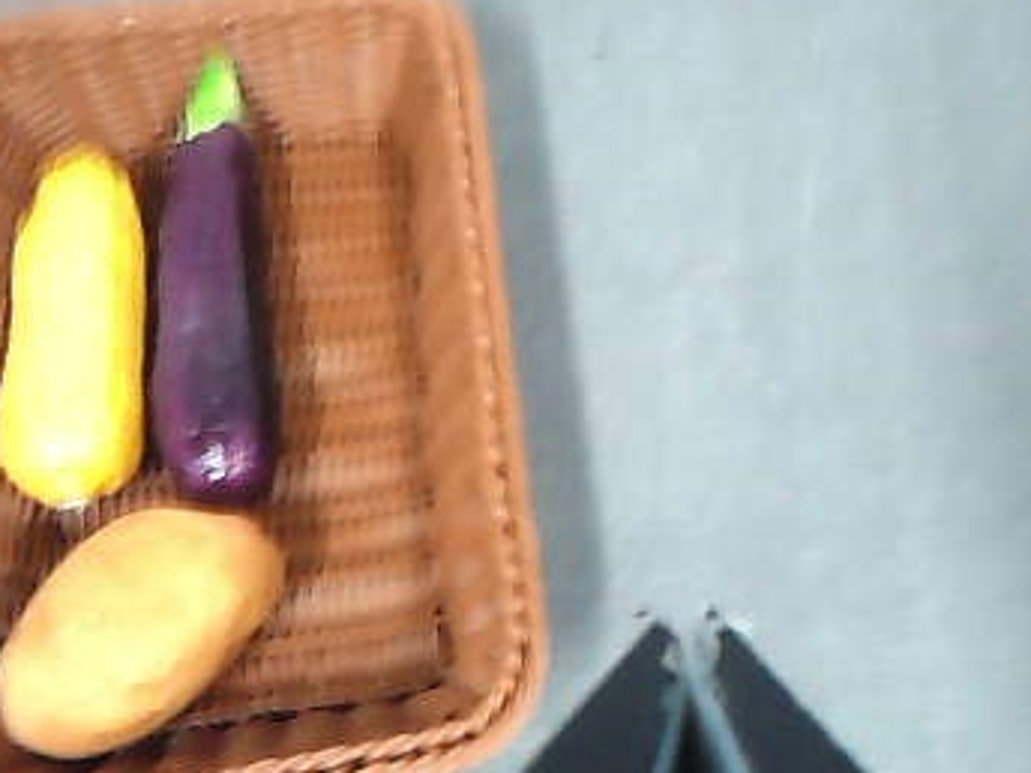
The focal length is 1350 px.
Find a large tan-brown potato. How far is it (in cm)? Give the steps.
Location: (139, 624)
Edge pixels: (62, 561), (197, 696)
Size in the image = √((197 - 62)² + (696 - 561)²) = 191 px
Actual size ≈ 5.7 cm
Distance = focal length · actual size / size in the image = 1350 · 5.7 / 191 = 40.3 cm
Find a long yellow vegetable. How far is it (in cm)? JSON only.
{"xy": [73, 325], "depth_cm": 45.4}
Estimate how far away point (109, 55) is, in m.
0.493
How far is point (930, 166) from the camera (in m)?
0.568
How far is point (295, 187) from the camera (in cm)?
52.8
